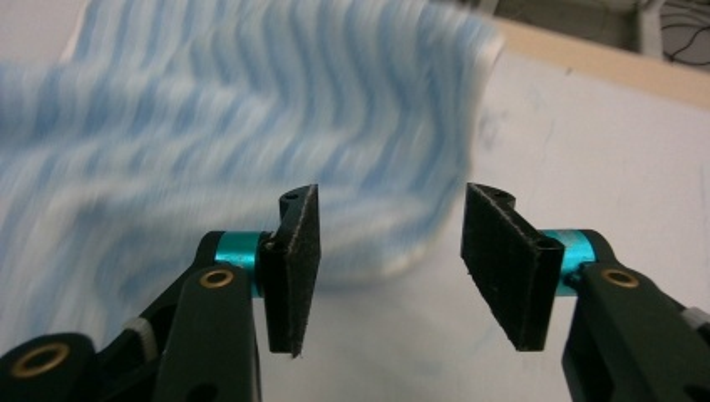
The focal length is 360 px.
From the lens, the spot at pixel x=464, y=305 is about 13.6cm away.
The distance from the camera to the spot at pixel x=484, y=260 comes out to 9.1cm.
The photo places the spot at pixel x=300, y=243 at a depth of 8.0cm.
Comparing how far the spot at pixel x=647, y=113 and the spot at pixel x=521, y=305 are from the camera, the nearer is the spot at pixel x=521, y=305.
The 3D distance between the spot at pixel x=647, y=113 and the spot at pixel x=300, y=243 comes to 21.8cm.
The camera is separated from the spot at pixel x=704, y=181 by 17.1cm.
